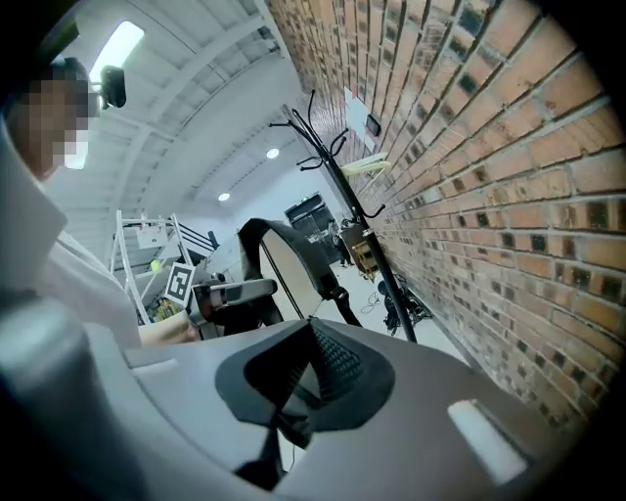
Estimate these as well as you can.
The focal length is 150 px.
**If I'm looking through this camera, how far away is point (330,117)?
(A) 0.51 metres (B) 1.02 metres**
(B) 1.02 metres

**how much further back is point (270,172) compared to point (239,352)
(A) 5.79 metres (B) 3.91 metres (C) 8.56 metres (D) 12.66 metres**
(A) 5.79 metres

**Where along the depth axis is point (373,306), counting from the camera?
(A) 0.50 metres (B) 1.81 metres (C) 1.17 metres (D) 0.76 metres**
(B) 1.81 metres

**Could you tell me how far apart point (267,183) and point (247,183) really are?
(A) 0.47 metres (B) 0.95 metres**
(B) 0.95 metres

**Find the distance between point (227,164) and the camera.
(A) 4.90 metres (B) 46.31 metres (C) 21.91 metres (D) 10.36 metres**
(A) 4.90 metres

